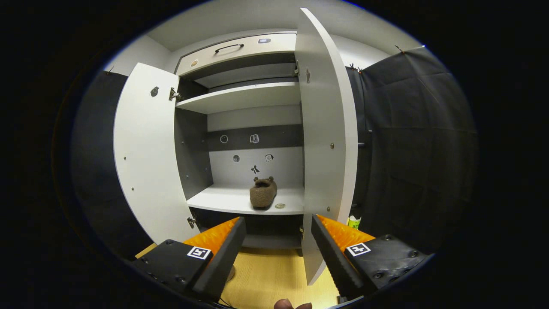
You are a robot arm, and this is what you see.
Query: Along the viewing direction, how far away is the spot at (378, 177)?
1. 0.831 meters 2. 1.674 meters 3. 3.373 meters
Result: 1. 0.831 meters
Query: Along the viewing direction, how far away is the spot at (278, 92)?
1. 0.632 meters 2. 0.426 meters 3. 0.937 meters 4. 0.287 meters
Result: 2. 0.426 meters
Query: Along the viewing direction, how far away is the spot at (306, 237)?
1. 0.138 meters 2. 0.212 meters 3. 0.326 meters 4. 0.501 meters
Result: 3. 0.326 meters
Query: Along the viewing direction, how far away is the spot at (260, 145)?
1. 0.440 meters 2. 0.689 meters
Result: 2. 0.689 meters
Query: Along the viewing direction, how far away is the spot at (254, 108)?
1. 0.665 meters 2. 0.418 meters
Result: 1. 0.665 meters
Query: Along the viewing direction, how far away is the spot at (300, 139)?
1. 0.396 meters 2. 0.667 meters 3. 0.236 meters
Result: 2. 0.667 meters
